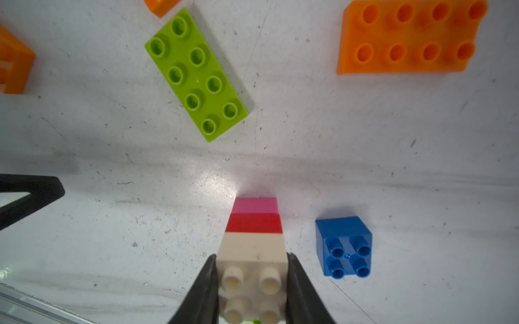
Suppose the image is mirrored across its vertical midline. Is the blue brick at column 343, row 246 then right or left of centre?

Left

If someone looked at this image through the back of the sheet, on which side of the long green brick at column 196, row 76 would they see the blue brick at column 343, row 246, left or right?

Left

